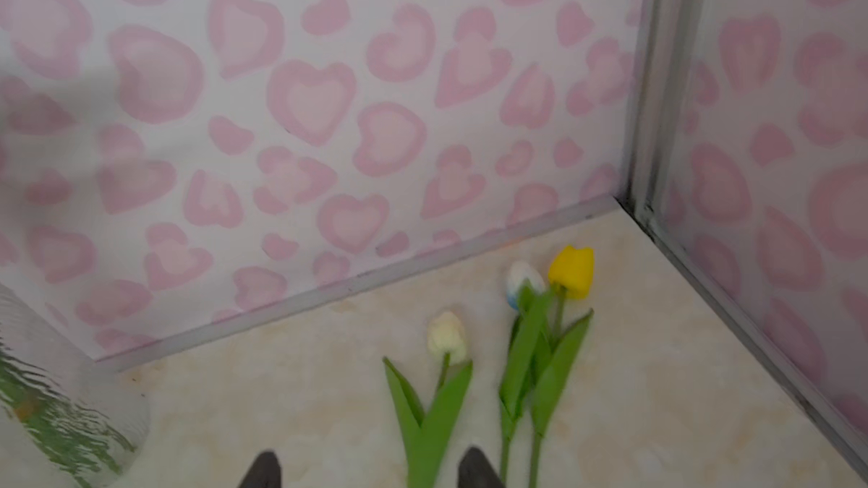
Q1. If the camera pans right, will the yellow tulip at (573,265) drift toward the middle of the frame?
A1. yes

Q2. Hit the yellow tulip at (573,265) sideways toward the nearest side edge of the frame. Which way is that, left or right?
A2. right

